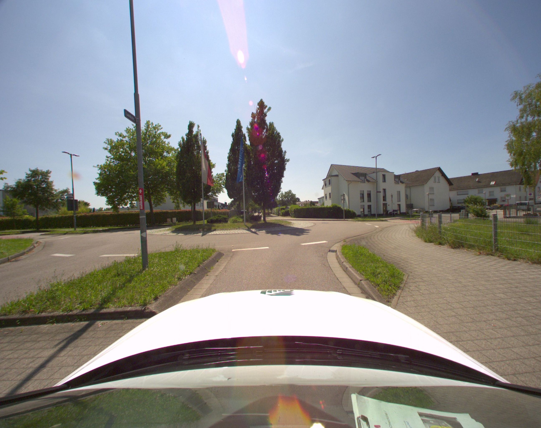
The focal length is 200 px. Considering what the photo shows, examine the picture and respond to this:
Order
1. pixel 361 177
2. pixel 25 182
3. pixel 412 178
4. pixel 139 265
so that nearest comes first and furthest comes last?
pixel 139 265 < pixel 25 182 < pixel 361 177 < pixel 412 178

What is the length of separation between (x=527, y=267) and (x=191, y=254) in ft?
27.9

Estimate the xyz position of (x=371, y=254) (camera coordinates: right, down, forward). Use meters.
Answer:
(2.84, 1.21, 5.91)

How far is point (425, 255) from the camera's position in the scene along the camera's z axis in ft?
19.5

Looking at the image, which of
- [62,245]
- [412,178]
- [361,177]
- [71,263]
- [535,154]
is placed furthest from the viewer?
[412,178]

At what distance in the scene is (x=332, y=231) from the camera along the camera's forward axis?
13.9 meters

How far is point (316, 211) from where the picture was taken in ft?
116

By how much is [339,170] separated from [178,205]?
114ft

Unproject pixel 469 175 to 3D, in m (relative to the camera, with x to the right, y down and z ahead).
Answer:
(66.81, -12.62, 69.13)

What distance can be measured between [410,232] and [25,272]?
16749 millimetres

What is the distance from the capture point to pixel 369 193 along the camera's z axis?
134 feet

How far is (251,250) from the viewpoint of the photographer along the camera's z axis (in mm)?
8111

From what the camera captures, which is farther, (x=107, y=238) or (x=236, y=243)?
(x=107, y=238)

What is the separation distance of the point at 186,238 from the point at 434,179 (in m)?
57.4

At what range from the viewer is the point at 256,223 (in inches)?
738

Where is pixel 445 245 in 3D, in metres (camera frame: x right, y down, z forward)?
(6.18, 1.15, 7.29)

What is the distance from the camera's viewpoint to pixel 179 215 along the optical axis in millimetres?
41594

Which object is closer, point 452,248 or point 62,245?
point 452,248

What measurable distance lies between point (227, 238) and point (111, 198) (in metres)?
28.3

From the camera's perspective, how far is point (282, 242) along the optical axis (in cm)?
985

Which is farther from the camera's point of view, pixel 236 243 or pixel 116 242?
pixel 116 242

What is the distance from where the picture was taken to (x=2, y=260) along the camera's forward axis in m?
7.85

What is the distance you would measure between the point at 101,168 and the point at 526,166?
4402 centimetres
